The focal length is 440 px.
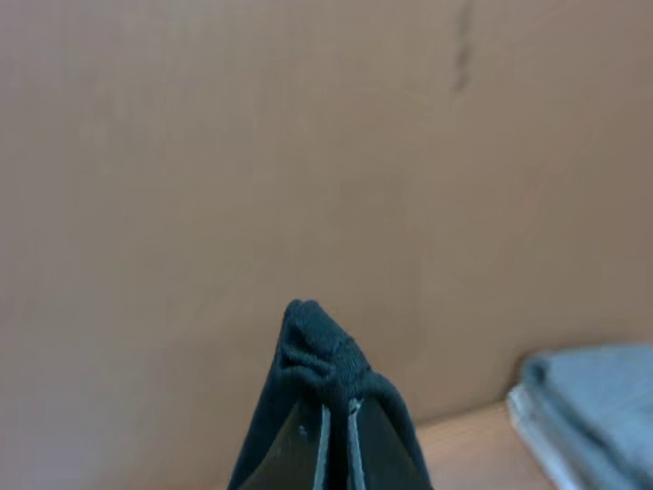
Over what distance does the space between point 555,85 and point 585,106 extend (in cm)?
5.4

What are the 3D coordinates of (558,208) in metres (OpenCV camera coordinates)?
(0.294, -0.046, 0.548)

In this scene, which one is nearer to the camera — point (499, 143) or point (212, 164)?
point (212, 164)

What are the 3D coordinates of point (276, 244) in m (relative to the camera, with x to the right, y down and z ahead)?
(-0.052, -0.001, 0.470)

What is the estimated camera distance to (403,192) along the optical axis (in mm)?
478

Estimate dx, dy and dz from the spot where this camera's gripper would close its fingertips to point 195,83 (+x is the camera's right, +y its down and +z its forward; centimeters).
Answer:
(-11.0, -16.6, 27.1)

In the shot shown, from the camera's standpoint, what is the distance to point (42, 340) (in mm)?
472

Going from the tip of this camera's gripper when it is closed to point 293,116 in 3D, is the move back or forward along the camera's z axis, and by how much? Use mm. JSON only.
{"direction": "forward", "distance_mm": 305}

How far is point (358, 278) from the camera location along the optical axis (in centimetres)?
52.8

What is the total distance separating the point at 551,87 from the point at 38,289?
0.56 m

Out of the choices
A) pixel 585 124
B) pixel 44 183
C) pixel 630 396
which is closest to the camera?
pixel 44 183

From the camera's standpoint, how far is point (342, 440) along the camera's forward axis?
0.252 ft

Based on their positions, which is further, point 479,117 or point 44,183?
point 479,117

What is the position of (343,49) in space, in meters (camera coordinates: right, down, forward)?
(0.015, -0.169, 0.382)

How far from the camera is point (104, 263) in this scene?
43.5 centimetres

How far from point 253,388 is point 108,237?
28.0 cm

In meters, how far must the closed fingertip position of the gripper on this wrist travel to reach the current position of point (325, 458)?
0.03

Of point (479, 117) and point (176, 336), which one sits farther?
point (176, 336)

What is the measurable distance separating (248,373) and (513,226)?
384 millimetres

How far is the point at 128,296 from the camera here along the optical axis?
46.4 centimetres

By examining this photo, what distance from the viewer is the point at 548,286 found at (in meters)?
0.62

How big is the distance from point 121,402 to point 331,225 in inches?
13.49

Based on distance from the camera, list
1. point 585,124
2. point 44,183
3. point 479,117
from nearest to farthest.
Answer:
point 44,183, point 479,117, point 585,124

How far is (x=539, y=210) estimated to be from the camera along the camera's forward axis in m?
0.54

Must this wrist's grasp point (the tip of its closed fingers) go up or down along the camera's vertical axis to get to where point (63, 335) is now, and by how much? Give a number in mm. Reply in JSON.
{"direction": "down", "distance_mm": 62}

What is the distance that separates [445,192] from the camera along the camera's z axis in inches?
19.43

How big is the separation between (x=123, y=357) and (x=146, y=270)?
128mm
